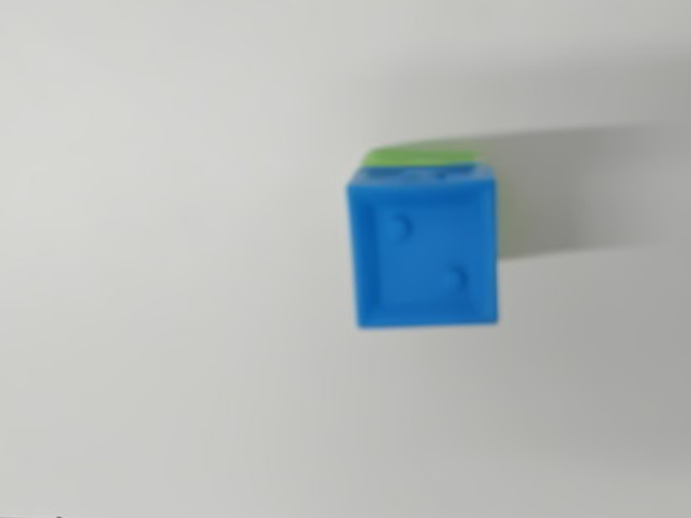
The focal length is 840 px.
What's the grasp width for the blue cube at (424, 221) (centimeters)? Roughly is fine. 5 centimeters
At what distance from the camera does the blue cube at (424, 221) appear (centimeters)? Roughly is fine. 30 centimeters
